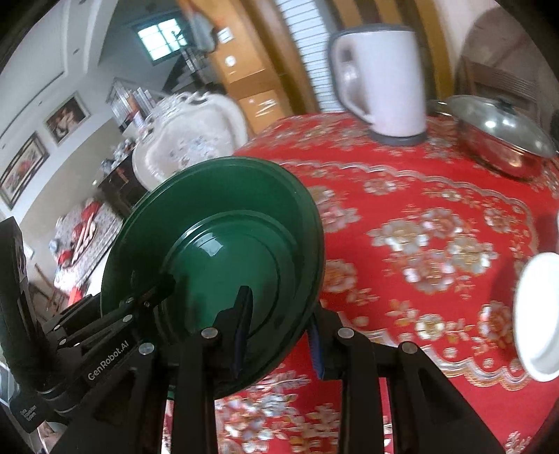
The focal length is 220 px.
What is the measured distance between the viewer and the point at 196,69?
2542 mm

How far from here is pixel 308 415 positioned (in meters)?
0.146

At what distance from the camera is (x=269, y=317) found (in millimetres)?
141

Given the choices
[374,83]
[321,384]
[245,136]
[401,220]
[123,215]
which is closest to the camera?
[321,384]

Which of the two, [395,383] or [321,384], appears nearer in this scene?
[395,383]

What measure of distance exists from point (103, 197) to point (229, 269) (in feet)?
11.338

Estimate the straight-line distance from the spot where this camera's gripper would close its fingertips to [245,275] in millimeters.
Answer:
44

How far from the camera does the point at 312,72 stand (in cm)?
81.5

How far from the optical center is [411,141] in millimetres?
331

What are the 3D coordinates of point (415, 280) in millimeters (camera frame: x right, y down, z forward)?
(146, 46, 192)

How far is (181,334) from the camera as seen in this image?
148 millimetres

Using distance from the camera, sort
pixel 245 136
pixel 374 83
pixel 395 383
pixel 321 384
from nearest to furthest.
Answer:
pixel 395 383
pixel 321 384
pixel 374 83
pixel 245 136

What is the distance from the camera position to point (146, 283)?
0.542 feet

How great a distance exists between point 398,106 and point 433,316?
0.349 meters

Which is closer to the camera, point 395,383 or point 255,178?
point 395,383

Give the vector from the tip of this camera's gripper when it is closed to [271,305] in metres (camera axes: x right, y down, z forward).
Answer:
(-0.005, 0.011, 0.015)

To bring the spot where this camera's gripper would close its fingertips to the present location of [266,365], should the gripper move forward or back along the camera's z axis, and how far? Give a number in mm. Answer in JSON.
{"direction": "back", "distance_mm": 51}

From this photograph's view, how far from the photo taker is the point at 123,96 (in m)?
1.973

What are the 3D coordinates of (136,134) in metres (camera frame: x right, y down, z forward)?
(-2.172, -1.575, 2.529)

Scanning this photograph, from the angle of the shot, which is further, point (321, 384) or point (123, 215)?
point (123, 215)

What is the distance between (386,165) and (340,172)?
86 mm

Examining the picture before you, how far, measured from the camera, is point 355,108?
13.27 inches

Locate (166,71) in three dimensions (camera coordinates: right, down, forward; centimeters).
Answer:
(-223.2, -334.5, 295.3)

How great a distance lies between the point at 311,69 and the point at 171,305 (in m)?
1.113

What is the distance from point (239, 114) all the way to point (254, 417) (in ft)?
2.921

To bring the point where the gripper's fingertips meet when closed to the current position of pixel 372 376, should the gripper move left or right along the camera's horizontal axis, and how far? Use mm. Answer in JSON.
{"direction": "right", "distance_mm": 28}

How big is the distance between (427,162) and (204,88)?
3701mm
